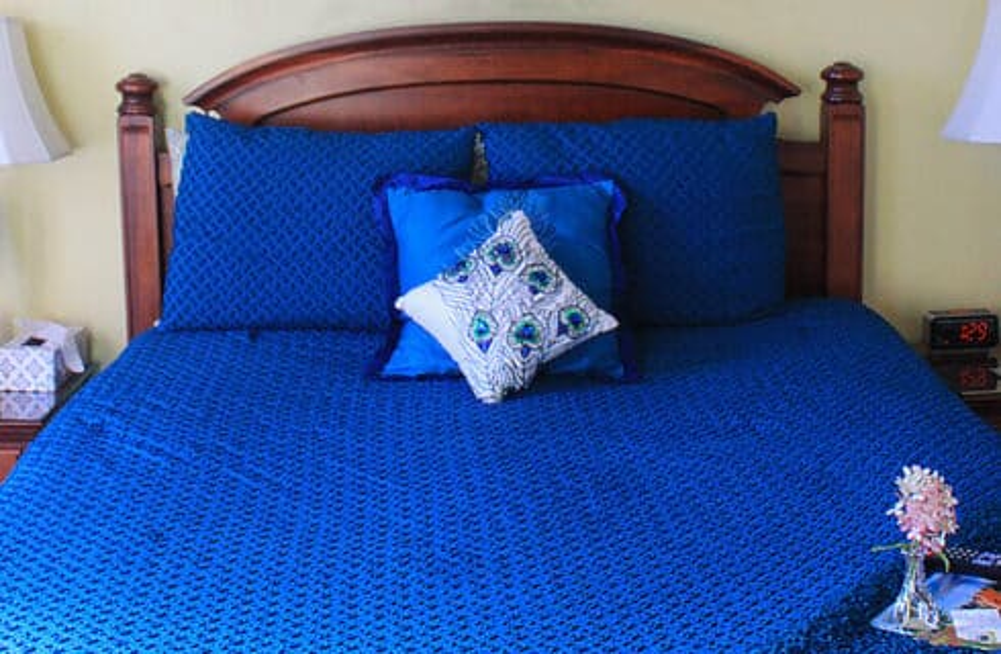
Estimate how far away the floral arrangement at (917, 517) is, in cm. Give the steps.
Opposite edges: (922, 465), (922, 554)
Physical span ~ 10.7 cm
Span in pixels = 554 - 465 = 89 px
Focal length ~ 1530 px
Depth = focal length * physical span / span in pixels = 1530 * 10.7 / 89 = 183.9 cm
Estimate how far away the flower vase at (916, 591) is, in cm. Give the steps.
Opposite edges: (902, 544), (930, 633)
Physical span ~ 11.2 cm
Span in pixels = sqrt((930 - 902)**2 + (633 - 544)**2) = 93 px
Depth = focal length * physical span / span in pixels = 1530 * 11.2 / 93 = 184.3 cm
